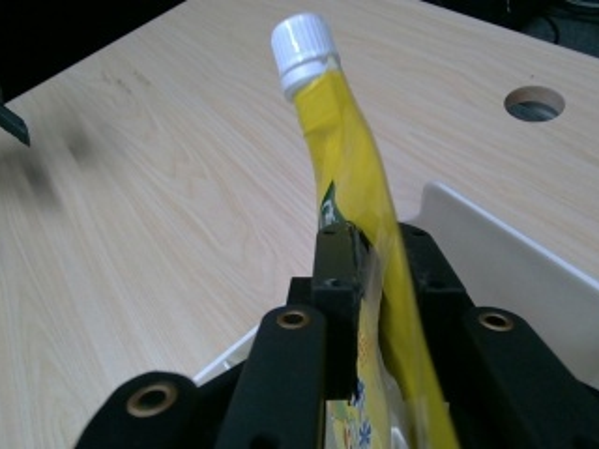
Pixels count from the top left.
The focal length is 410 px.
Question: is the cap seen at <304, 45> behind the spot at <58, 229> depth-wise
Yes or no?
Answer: No.

